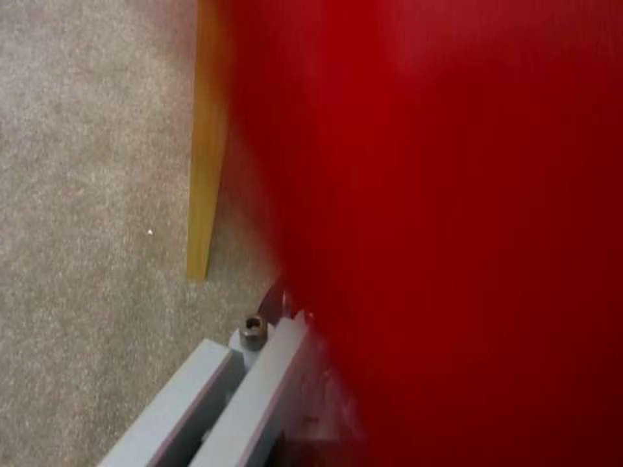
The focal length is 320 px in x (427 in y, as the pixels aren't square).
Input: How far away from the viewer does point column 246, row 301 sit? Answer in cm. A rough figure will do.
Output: 43 cm
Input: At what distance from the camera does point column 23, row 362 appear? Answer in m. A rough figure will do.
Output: 0.32 m
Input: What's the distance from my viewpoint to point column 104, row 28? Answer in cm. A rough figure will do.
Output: 59 cm
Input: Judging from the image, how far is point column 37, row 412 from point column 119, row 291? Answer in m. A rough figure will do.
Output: 0.12 m
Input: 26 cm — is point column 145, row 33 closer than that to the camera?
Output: no
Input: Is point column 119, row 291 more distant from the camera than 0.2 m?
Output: yes
